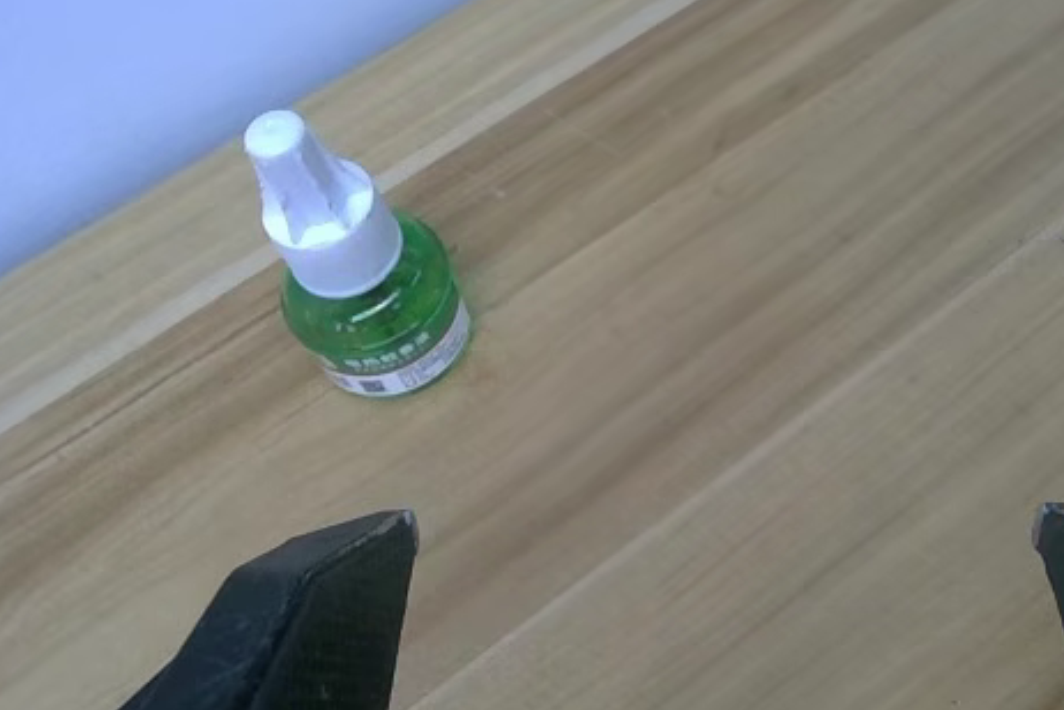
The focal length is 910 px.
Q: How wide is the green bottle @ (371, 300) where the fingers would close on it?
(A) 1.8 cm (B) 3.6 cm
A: B
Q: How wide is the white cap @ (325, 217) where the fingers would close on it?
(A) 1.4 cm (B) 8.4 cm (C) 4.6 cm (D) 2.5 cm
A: D
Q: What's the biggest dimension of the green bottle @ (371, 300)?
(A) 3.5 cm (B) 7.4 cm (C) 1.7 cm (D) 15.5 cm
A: B
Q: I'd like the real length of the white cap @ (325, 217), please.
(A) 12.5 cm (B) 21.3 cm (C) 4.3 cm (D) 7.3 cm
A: C
